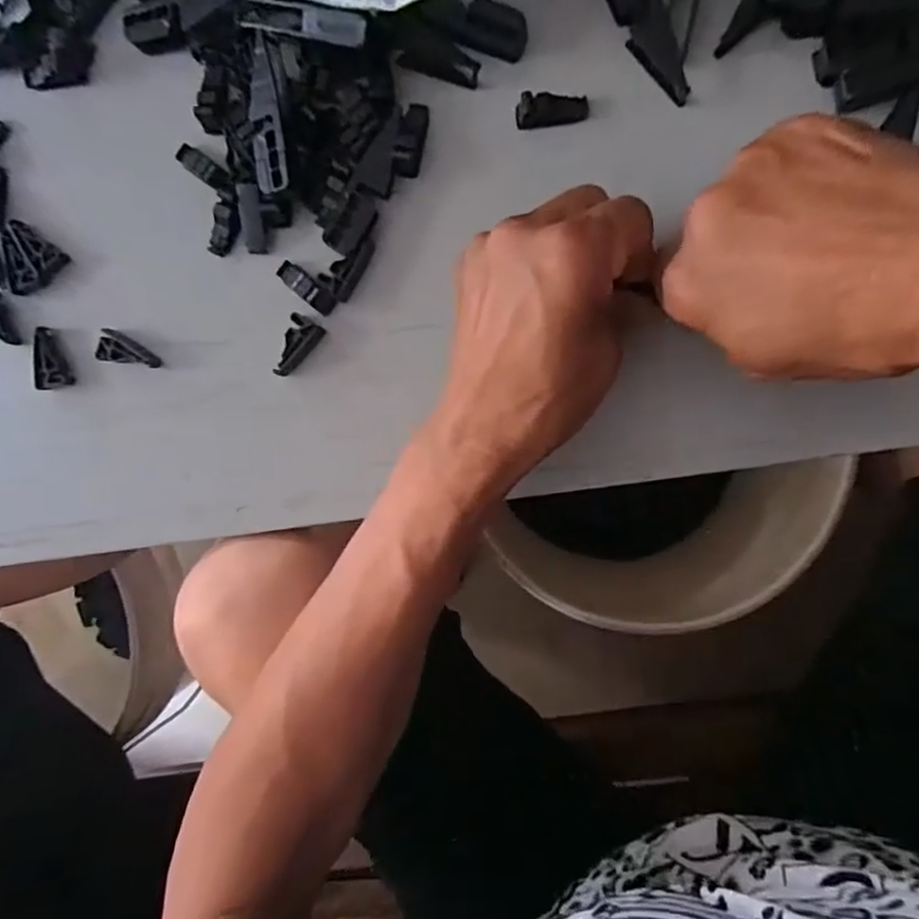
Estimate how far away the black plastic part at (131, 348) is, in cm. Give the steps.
Opposite edges: (95, 351), (162, 360)
Real size ~ 3.3 cm
Apparent size = sqrt((162 - 95)**2 + (360 - 351)**2) = 68 px
Focal length ~ 650 px
Distance = focal length * real size / apparent size = 650 * 3.3 / 68 = 31.5 cm
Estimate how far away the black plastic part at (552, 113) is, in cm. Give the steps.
Opposite edges: (514, 110), (589, 110)
Real size ~ 3.2 cm
Apparent size = 589 - 514 = 75 px
Distance = focal length * real size / apparent size = 650 * 3.2 / 75 = 27.7 cm
